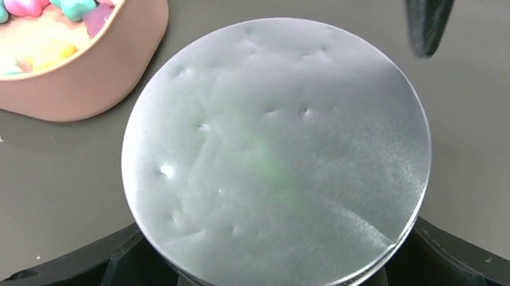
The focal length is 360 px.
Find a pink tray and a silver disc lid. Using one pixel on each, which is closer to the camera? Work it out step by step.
Pink tray: pixel (98, 77), depth ~ 15.5 cm
Silver disc lid: pixel (277, 146), depth ~ 9.1 cm
Depths: 9.1 < 15.5
Closer: silver disc lid
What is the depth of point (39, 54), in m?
0.174
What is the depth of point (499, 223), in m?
0.147
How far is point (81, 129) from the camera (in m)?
0.177
